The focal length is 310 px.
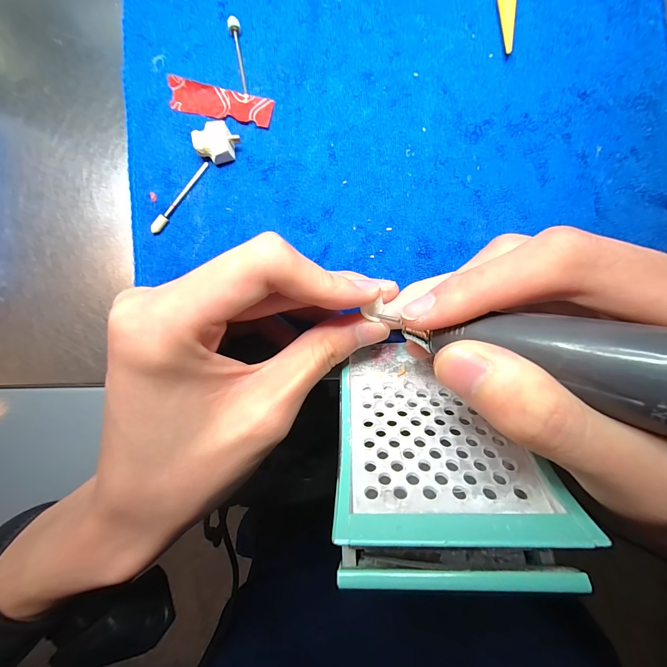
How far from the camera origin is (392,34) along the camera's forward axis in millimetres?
167

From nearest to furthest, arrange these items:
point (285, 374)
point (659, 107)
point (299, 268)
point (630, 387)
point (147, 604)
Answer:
point (630, 387), point (299, 268), point (285, 374), point (659, 107), point (147, 604)

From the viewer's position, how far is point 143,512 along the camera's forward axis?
0.364 feet

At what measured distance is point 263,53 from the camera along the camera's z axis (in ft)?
0.569

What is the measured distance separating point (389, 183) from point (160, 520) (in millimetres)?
180

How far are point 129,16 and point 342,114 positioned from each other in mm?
141

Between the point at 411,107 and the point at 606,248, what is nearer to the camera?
the point at 606,248

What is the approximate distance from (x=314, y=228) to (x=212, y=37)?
0.127m

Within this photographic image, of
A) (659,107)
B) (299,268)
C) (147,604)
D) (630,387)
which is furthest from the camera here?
(147,604)

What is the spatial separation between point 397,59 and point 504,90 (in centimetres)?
5.8

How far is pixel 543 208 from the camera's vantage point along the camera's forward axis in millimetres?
156

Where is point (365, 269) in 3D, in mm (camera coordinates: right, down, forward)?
(17, -33, 164)

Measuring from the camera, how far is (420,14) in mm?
166

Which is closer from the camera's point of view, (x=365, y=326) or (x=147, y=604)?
(x=365, y=326)

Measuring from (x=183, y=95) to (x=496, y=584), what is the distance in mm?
262

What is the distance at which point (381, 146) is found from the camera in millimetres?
165

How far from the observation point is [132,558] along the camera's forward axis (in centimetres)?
12.0

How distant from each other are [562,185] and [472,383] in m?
0.131

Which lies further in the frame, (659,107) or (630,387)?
(659,107)

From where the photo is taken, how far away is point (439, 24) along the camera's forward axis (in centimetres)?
16.5

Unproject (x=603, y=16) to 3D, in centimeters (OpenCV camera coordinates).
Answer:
(13.4, -15.8, 15.6)

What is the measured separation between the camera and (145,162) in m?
0.177

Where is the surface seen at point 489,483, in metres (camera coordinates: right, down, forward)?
(0.054, 0.052, 0.109)
